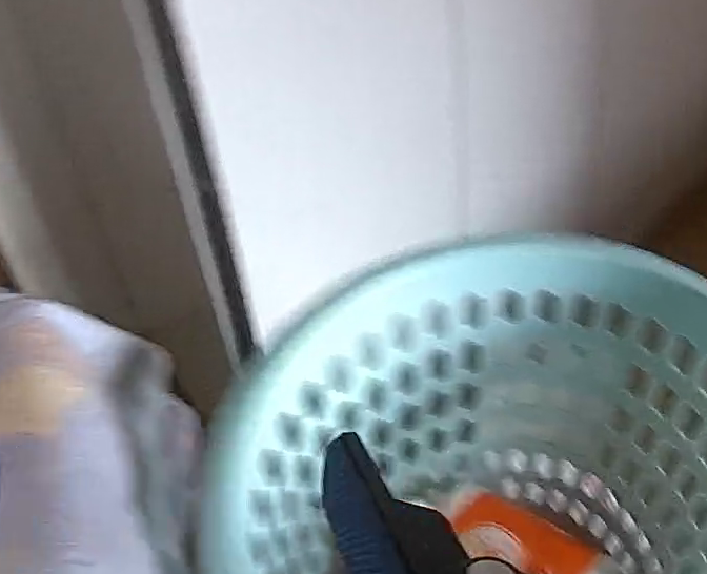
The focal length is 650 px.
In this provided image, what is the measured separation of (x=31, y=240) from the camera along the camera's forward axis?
1.089 metres

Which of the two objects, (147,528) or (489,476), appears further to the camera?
(489,476)

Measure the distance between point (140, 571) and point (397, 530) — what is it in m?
0.153

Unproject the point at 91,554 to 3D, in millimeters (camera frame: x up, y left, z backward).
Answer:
(-94, 86, -198)

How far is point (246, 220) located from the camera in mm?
631

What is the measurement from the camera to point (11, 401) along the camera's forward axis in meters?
0.245

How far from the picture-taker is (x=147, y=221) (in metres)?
0.803

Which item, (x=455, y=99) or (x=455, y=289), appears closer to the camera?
(x=455, y=289)

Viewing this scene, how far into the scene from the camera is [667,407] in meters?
0.320

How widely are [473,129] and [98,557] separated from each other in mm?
737

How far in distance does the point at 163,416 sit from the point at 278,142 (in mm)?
341

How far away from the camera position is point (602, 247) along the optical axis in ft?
1.037

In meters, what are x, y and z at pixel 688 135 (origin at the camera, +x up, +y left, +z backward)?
(0.352, -0.839, -1.402)

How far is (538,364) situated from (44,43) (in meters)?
0.850

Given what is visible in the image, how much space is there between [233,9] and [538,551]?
0.468 m

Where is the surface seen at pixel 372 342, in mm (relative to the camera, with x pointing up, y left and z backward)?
(-27, -10, -322)

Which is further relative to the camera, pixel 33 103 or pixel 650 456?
pixel 33 103

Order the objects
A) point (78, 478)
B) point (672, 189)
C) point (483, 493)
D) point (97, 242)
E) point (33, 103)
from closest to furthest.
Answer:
point (78, 478) < point (483, 493) < point (33, 103) < point (97, 242) < point (672, 189)

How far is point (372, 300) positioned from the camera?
1.025 feet

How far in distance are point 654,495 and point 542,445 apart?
3.25 inches

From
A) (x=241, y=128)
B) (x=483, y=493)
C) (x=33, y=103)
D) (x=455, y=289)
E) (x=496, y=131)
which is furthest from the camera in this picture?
(x=33, y=103)

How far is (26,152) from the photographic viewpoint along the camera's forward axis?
100.8 cm

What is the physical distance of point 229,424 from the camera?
0.253 metres
